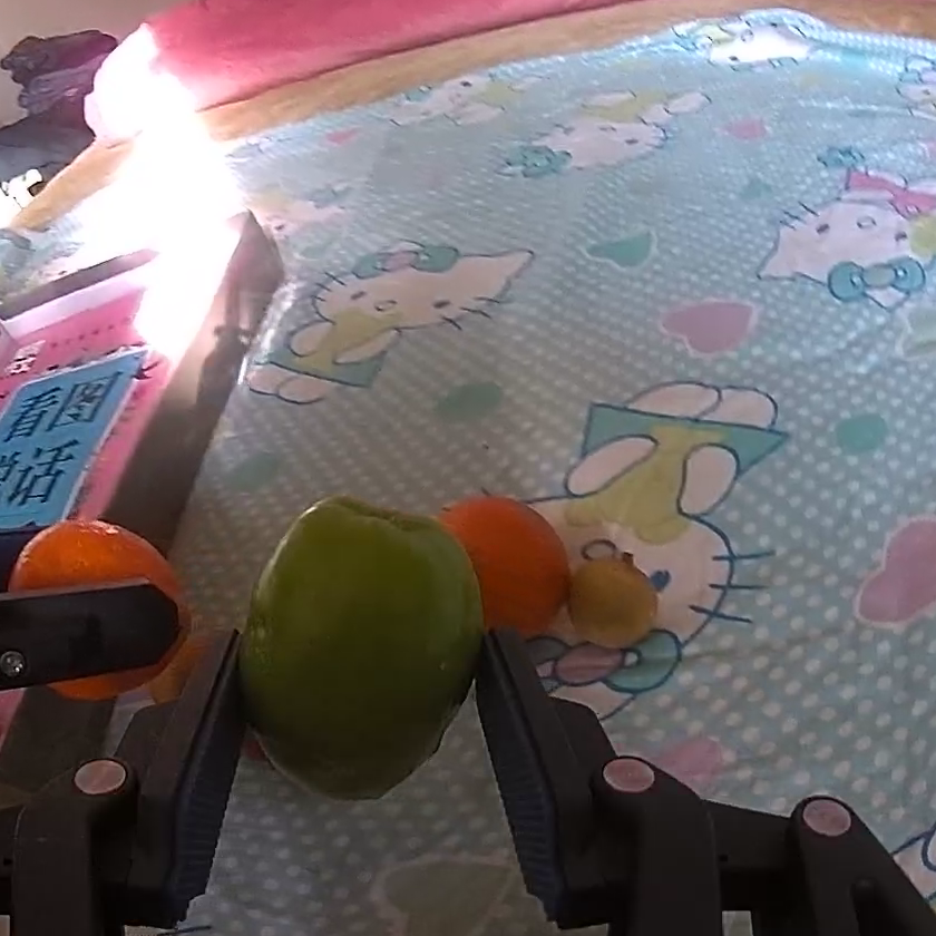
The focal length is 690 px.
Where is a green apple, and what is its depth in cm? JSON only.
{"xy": [359, 652], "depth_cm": 9.7}
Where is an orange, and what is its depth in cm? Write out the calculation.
Location: (514, 546)
Edges: (485, 496), (544, 631)
Size in the image = √((544 − 485)² + (631 − 496)²) = 147 px
Physical size ≈ 3.7 cm
Distance from the camera = focal length × physical size / size in the image = 690 × 3.7 / 147 = 17.4 cm
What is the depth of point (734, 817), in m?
0.069
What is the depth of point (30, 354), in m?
0.402
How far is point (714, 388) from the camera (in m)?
0.196
